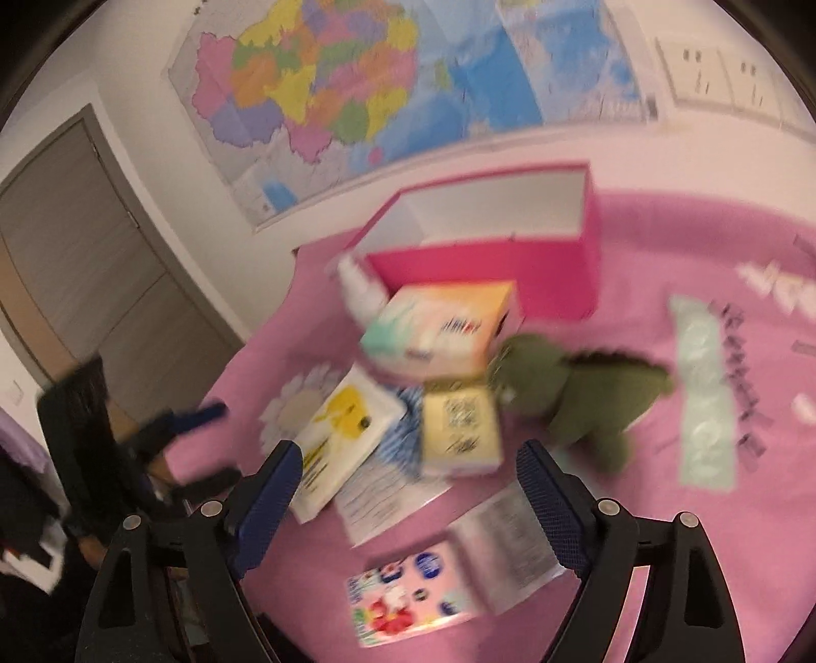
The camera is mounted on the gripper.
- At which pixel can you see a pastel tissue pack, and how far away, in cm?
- (439, 327), 25.3 cm
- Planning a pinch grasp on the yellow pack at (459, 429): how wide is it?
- 5.3 cm.
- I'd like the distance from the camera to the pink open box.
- 26.0 cm.
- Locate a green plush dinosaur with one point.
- (577, 393)
